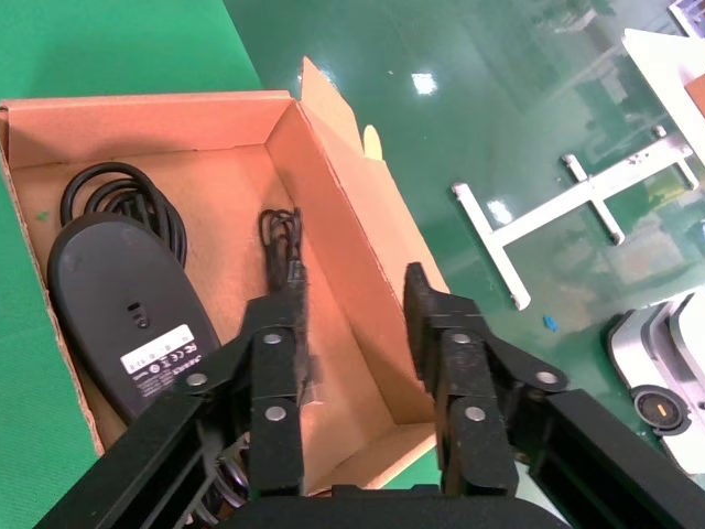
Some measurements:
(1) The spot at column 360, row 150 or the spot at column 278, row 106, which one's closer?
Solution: spot at column 278, row 106
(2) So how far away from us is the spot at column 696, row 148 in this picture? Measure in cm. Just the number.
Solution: 113.9
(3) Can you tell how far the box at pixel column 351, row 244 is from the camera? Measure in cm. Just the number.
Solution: 31.7
